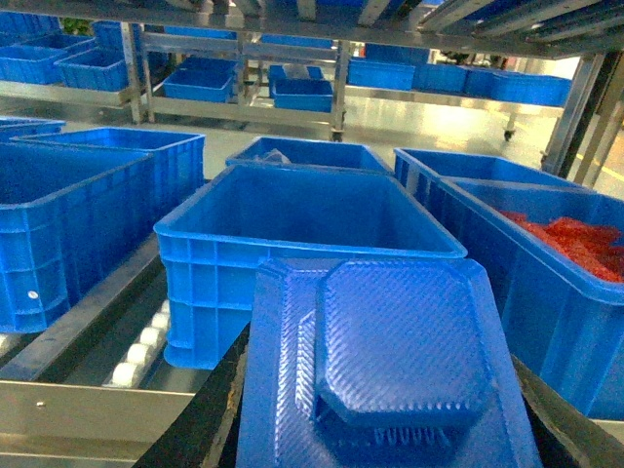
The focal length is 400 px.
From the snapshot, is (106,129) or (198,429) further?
(106,129)

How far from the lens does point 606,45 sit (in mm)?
878

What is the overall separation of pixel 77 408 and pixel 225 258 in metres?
0.210

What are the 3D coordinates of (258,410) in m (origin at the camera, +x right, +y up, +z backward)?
(-0.010, -0.027, -0.063)

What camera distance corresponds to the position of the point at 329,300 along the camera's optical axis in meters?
0.066

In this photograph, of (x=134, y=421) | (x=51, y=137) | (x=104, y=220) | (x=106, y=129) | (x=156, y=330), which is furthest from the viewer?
(x=106, y=129)

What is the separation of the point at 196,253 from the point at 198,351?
120mm

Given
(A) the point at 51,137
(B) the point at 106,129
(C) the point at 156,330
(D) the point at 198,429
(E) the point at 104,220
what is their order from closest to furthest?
(D) the point at 198,429 < (C) the point at 156,330 < (E) the point at 104,220 < (A) the point at 51,137 < (B) the point at 106,129

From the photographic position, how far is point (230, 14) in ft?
3.314

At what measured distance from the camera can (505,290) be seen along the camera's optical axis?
1.668 ft

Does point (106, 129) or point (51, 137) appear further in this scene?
point (106, 129)

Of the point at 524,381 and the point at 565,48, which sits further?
the point at 565,48

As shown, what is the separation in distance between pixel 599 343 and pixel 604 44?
84.2 centimetres

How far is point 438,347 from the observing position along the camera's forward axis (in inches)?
2.50

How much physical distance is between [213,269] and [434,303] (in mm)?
344

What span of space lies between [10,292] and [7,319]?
37mm

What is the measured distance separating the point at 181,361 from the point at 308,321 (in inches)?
16.14

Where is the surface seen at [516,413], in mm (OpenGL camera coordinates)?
(32, -28, -65)

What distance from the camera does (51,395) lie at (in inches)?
15.00

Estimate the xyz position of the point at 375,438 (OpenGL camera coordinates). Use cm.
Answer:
(0.8, -3.0, -6.0)

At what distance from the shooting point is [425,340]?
64 mm

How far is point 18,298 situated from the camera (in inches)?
17.82

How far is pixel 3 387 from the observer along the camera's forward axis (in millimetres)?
374
